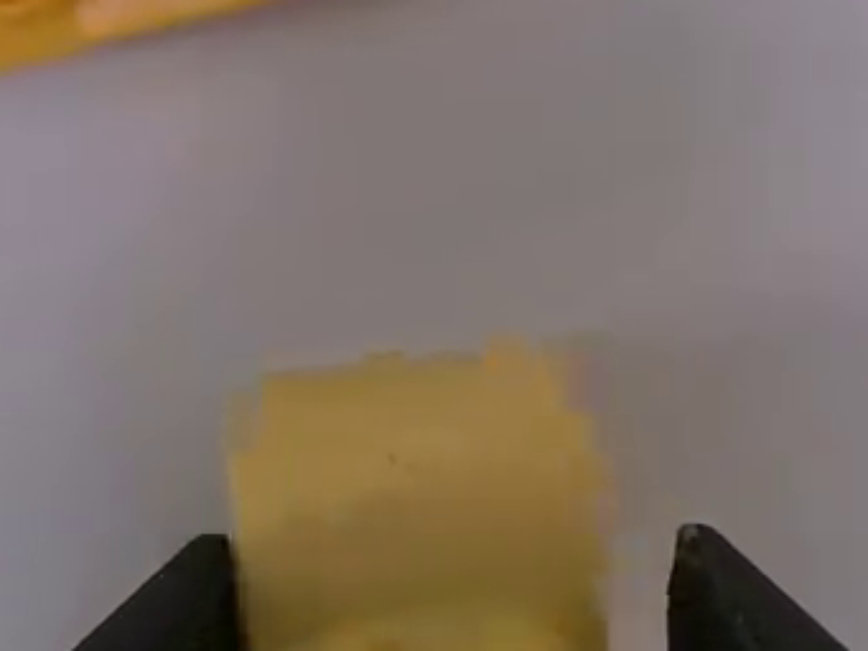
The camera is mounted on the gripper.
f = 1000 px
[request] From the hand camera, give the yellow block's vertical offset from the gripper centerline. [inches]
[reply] up 0.6
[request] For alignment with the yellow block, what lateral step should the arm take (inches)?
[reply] left 0.1
